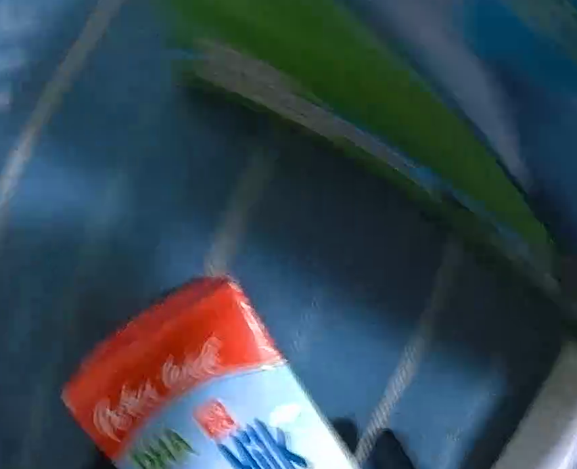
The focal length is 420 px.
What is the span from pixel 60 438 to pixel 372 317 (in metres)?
0.10

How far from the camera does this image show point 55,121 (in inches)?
4.05

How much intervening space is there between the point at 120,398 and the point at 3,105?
0.09 m

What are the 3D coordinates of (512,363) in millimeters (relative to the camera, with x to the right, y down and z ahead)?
(82, 41, 129)

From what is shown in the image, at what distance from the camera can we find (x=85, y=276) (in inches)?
3.99

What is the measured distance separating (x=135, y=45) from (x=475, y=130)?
0.309ft

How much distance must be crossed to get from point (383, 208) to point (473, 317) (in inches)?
1.86

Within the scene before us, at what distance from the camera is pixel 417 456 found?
0.390 ft

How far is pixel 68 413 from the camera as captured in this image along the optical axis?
0.10 m

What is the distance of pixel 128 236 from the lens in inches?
4.14

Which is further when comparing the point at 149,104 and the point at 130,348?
the point at 149,104

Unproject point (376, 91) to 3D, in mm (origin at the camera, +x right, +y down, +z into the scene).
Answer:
(20, -34, 91)

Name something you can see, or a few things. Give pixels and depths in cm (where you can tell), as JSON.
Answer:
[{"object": "green-sided box", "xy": [315, 55]}, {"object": "blue cloth", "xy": [44, 204], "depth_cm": 10.1}]

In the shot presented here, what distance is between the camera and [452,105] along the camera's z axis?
0.259ft

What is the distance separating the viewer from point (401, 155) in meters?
0.11

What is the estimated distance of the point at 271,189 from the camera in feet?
0.38

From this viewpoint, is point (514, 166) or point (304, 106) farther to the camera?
point (304, 106)

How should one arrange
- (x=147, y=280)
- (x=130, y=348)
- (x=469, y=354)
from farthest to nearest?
1. (x=469, y=354)
2. (x=147, y=280)
3. (x=130, y=348)
